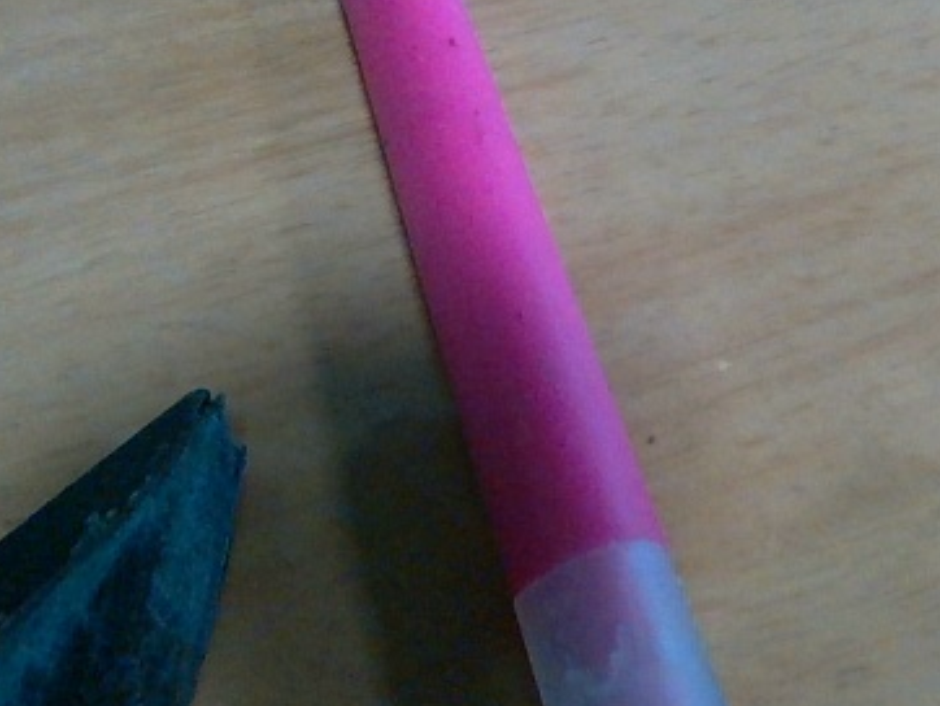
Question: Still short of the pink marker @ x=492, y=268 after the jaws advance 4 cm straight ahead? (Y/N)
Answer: N

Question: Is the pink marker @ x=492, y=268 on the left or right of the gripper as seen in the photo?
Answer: left

